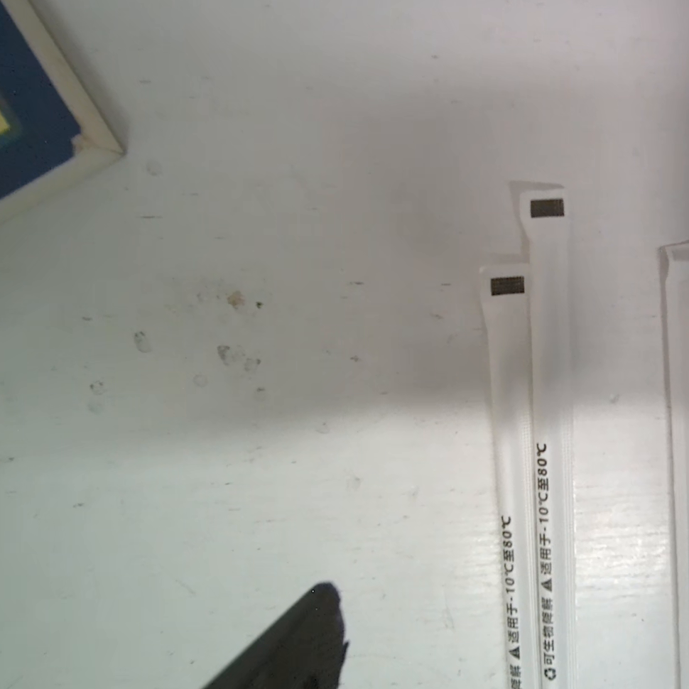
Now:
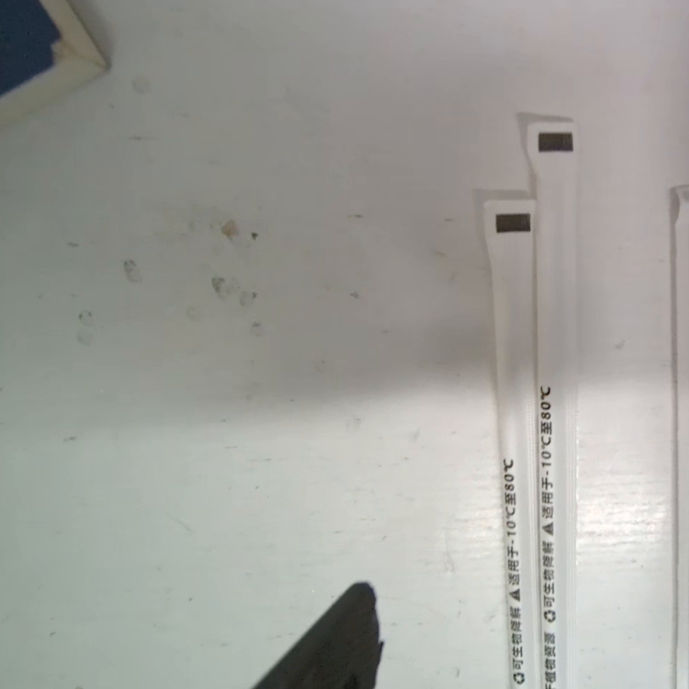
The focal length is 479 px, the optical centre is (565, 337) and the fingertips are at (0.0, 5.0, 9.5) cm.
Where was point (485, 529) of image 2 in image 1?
[484, 586]
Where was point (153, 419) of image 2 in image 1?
[159, 483]
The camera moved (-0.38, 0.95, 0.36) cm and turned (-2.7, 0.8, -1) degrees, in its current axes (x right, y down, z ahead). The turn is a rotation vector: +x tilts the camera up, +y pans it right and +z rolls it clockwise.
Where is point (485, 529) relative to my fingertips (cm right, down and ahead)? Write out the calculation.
Match in image 1: (484, 586)
Lens distortion: small, but non-square pixels can throw off triangulation
Estimated depth ≈ 15.4 cm
Right of the camera ≈ -2.6 cm
Down from the camera ≈ 5.8 cm
Offset = (right, down, depth) - fingertips = (-2.6, 5.8, 15.4) - (0.0, 5.0, 9.5) = (-2.6, 0.8, 5.9) cm
Between the fingers? no
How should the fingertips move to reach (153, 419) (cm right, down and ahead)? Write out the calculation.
Match in image 1: (159, 483)
Lens distortion: small, but non-square pixels can throw off triangulation
Estimated depth ≈ 13.5 cm
Right of the camera = (x - centre x) * depth / focal length = (153 - 565) * 13.5 / 479 = -11.6 cm
Down from the camera = (y - centre y) * depth / focal length = (419 - 337) * 13.5 / 479 = 2.3 cm
Offset = (right, down, depth) - fingertips = (-11.6, 2.3, 13.5) - (0.0, 5.0, 9.5) = (-11.6, -2.7, 4.0) cm
Between the fingers? no
